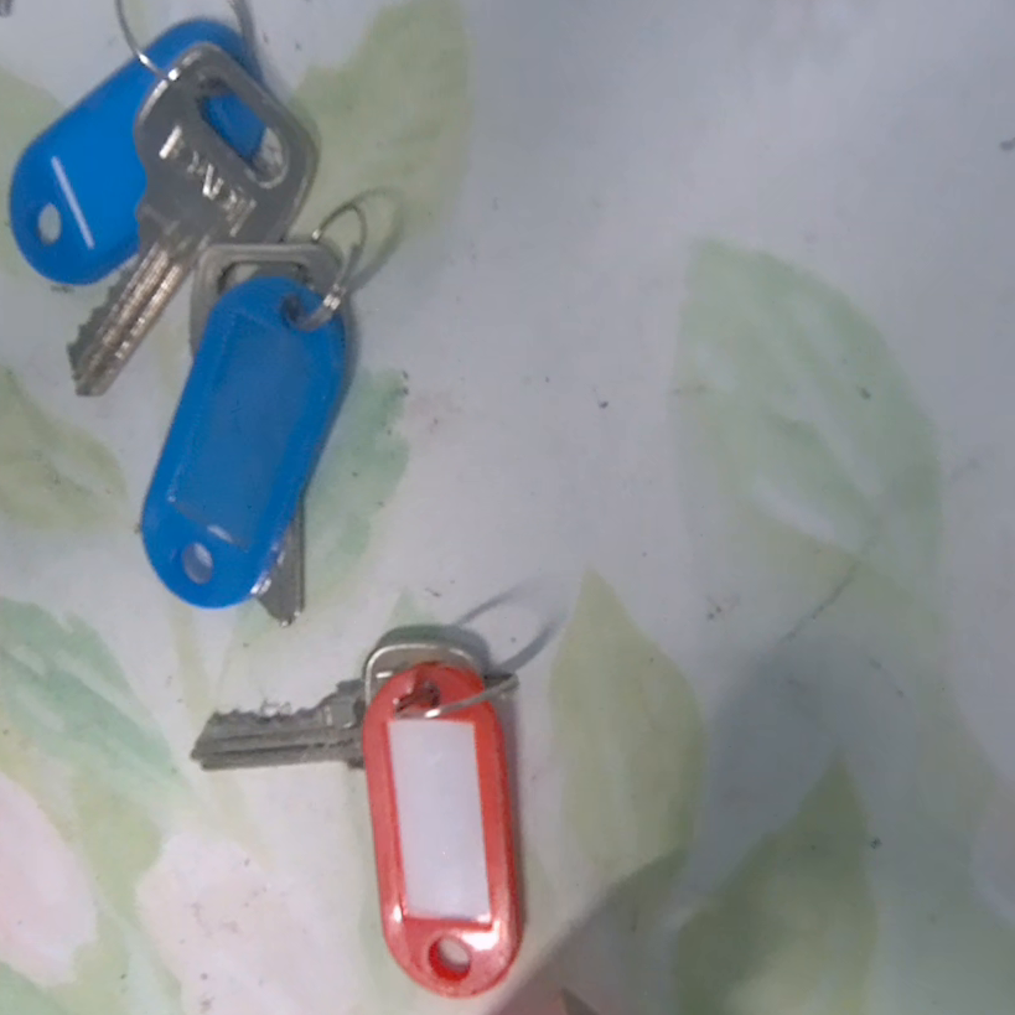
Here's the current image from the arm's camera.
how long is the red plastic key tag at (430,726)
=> That's around 4.9 cm.
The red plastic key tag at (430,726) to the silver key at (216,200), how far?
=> Looks like 7.9 cm.
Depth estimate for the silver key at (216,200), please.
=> Estimated at 12.3 cm.
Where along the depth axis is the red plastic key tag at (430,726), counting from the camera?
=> Looks like 12.4 cm.
